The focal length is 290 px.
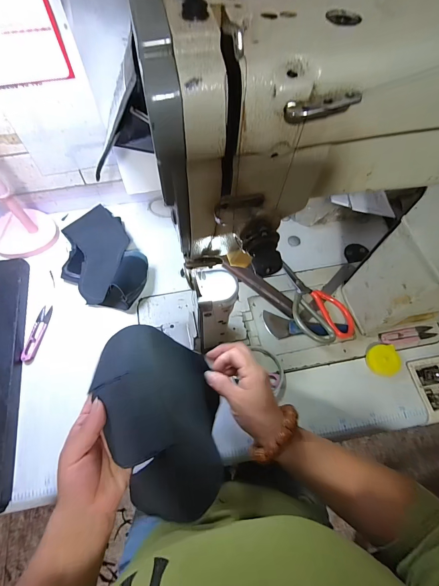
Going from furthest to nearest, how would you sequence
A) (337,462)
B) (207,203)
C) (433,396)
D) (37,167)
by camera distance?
(37,167), (433,396), (337,462), (207,203)

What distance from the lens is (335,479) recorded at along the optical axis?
0.301 meters

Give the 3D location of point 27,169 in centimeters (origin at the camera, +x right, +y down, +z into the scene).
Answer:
(-36.2, -23.2, 53.8)

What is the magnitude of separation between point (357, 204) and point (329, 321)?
20.4 centimetres

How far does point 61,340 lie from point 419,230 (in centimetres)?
55.1

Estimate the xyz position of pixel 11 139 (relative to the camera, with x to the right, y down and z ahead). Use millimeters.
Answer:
(-354, -259, 486)

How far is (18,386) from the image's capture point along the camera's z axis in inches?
17.32

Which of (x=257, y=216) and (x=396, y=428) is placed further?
(x=396, y=428)

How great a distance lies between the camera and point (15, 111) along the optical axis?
45.0 cm

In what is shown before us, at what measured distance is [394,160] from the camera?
0.194 meters

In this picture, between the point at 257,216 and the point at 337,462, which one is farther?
the point at 337,462

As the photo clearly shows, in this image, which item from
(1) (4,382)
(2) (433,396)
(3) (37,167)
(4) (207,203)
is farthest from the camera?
(3) (37,167)

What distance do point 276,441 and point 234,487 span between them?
16.9 centimetres

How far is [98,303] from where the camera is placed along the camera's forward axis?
50.7 cm

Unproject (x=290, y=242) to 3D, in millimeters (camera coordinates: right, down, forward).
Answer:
(144, -102, 605)

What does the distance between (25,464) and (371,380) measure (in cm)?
54.9

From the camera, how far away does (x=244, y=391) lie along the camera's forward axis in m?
0.322

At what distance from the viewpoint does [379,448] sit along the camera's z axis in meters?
1.086

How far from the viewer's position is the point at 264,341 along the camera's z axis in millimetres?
501

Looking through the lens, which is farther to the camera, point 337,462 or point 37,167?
point 37,167

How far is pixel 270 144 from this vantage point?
5.79 inches

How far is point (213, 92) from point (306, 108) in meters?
0.041

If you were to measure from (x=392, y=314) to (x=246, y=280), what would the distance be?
23.4 centimetres
